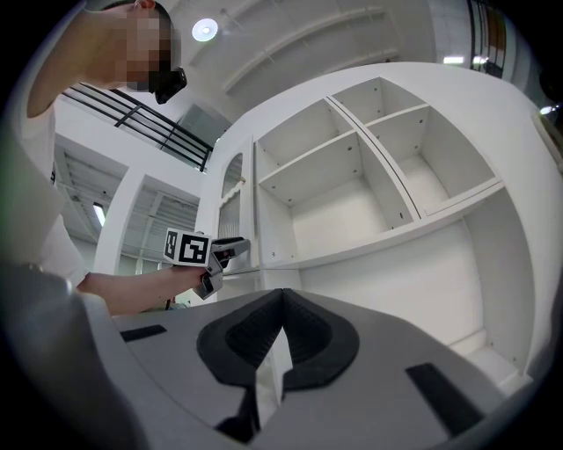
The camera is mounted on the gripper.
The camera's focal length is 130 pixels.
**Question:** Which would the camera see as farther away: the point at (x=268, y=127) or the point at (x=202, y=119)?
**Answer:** The point at (x=202, y=119) lies farther out.

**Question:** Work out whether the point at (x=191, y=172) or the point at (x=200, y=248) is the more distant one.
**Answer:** The more distant is the point at (x=191, y=172).

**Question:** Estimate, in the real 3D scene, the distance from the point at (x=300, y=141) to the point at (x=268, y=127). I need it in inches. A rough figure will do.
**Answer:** I get 29 in.

